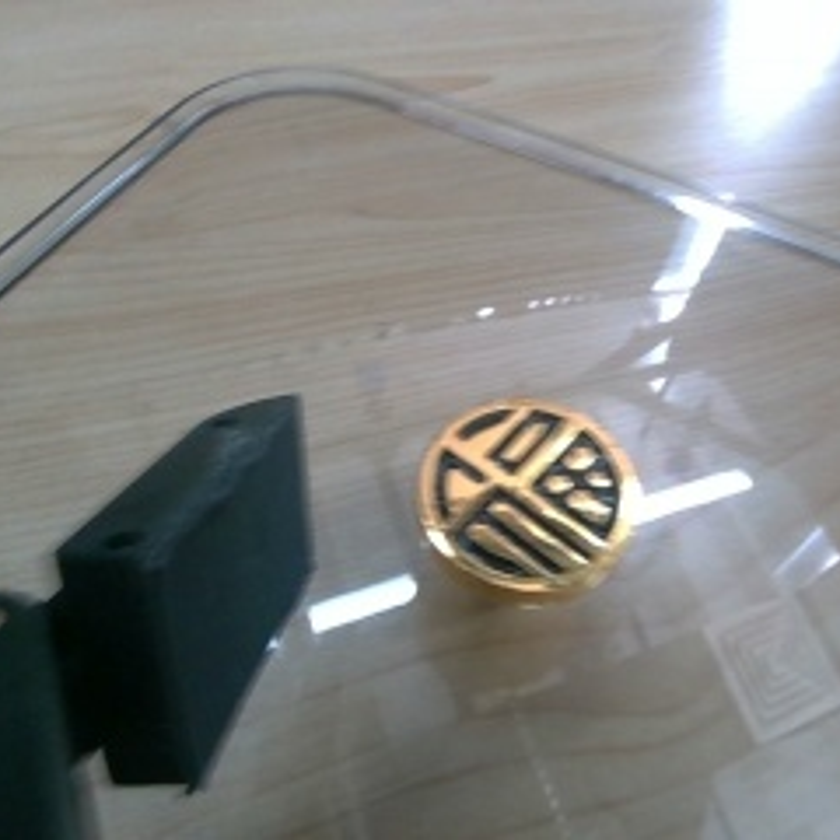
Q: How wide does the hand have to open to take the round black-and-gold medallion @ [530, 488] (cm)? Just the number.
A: 3.2
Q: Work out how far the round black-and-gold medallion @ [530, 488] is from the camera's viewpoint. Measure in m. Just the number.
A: 0.113
